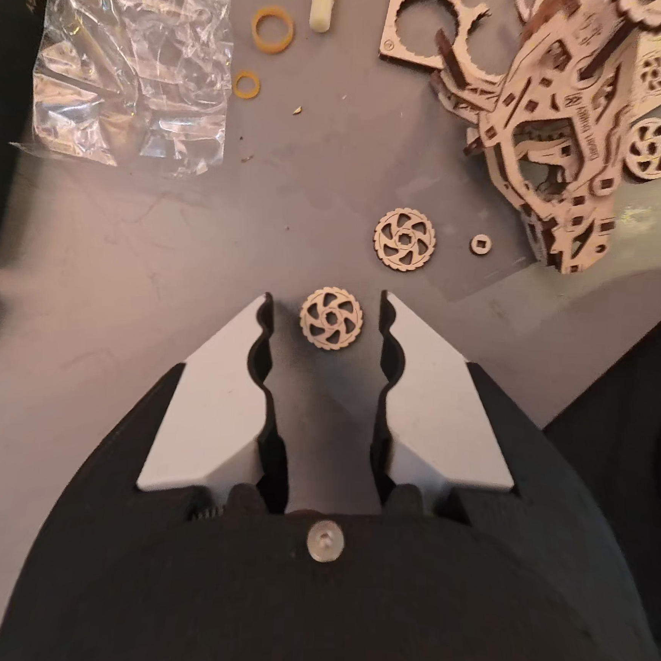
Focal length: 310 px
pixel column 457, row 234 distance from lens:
16.3 cm
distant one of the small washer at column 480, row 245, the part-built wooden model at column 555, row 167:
the small washer
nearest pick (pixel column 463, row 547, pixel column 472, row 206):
pixel column 463, row 547
